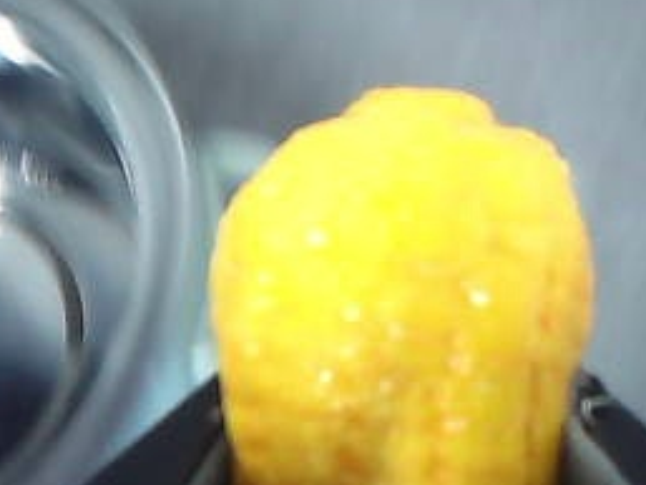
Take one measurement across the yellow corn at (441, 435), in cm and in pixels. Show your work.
True size ≈ 3.2 cm
Edges: (227, 435), (561, 435)
Size in the image = 561 - 227 = 334 px
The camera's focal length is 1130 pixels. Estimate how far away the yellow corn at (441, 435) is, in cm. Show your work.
Depth = focal length × true size / size in the image = 1130 × 3.2 / 334 = 10.8 cm
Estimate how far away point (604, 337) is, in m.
0.44
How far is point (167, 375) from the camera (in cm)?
29.4
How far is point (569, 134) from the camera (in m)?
0.48
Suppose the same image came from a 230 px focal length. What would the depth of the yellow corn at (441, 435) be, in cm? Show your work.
Depth = focal length × true size / size in the image = 230 × 3.2 / 334 = 2.2 cm
